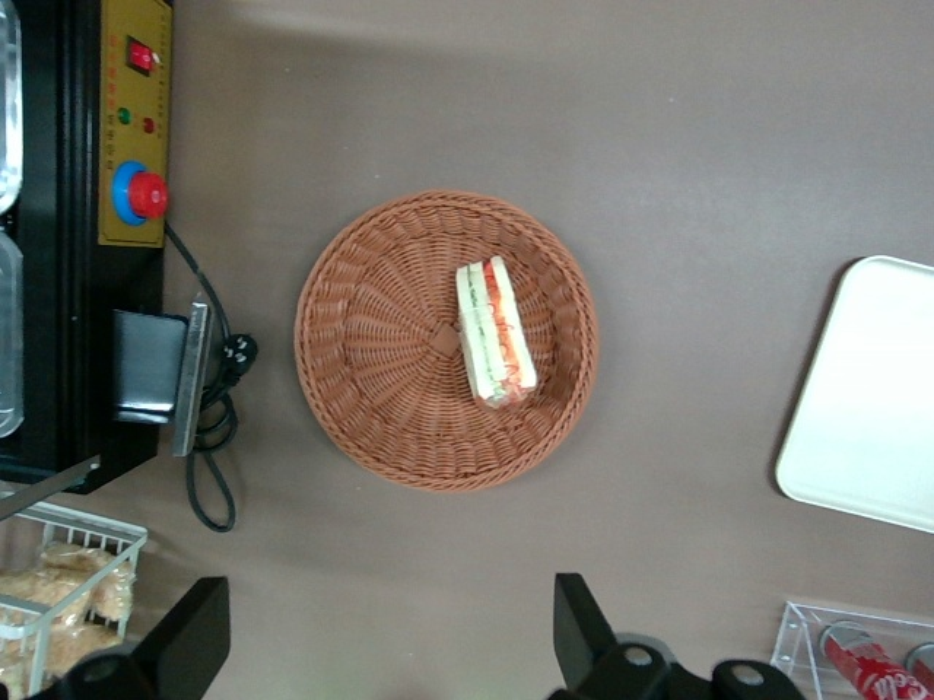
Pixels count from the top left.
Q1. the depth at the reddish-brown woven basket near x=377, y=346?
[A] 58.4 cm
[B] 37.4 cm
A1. A

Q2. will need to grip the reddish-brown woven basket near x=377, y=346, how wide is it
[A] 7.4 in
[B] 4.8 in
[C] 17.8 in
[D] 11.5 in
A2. D

